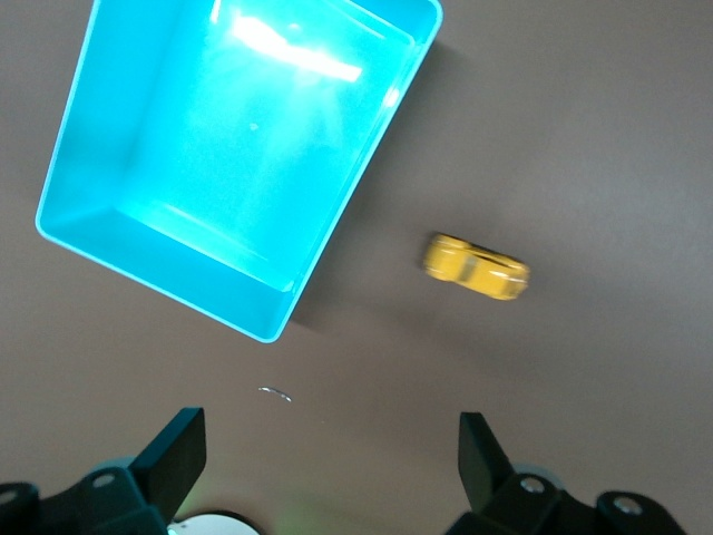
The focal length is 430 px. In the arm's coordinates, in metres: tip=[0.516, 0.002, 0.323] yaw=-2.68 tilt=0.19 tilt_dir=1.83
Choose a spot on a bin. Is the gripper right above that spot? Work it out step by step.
Bin: pixel (256, 167)
Spot straight below the gripper: (361, 246)
Gap right in the picture ≈ -0.110 m
Gap up in the picture ≈ 0.089 m
Picture right, in the arm's axes = (cos(yaw), sin(yaw)) = (cos(-2.68), sin(-2.68)) = (-0.895, -0.445)
Picture up, in the arm's axes = (-sin(yaw), cos(yaw)) = (0.445, -0.895)
Move = gap right × picture right + gap up × picture up = -0.110 × (-0.895, -0.445) + 0.089 × (0.445, -0.895) = (0.138, -0.031) m
Goal = tip + move = (0.516, 0.002) + (0.138, -0.031) = (0.654, -0.029) m
Length of the move = √(0.138² + (-0.031)²) = 0.141 m
Lined up (within 0.02 m)? 0.141 ≥ 0.02, so no
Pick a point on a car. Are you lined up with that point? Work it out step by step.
Car: pixel (476, 266)
Spot straight below the gripper: (361, 246)
Gap right in the picture ≈ 0.120 m
Gap up in the picture ≈ -0.015 m
Picture right, in the arm's axes = (cos(yaw), sin(yaw)) = (cos(-2.68), sin(-2.68)) = (-0.895, -0.445)
Picture up, in the arm's axes = (-sin(yaw), cos(yaw)) = (0.445, -0.895)
Move = gap right × picture right + gap up × picture up = 0.120 × (-0.895, -0.445) + (-0.015) × (0.445, -0.895) = (-0.114, -0.040) m
Goal = tip + move = (0.516, 0.002) + (-0.114, -0.040) = (0.402, -0.038) m
Length of the move = √((-0.114)² + (-0.040)²) = 0.121 m
Lined up (within 0.02 m)? 0.121 ≥ 0.02, so no
